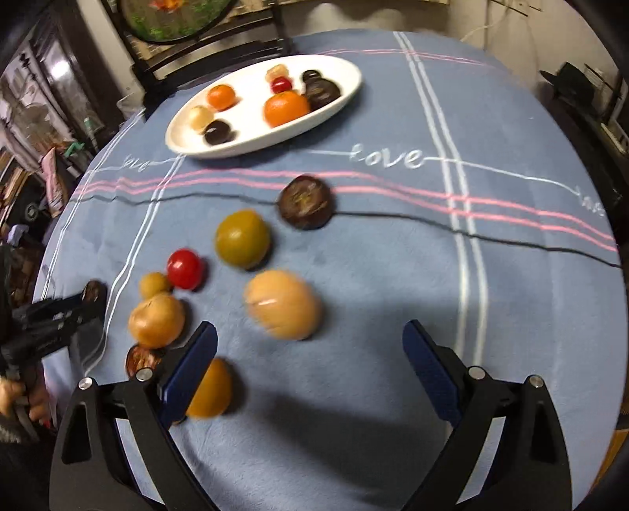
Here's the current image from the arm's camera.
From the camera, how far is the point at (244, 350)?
The camera is 14 cm from the point at (244, 350).
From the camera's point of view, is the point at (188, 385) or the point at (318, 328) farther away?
The point at (318, 328) is more distant.
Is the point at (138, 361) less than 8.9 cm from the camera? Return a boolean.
false
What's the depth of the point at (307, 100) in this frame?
It's 20 cm away.
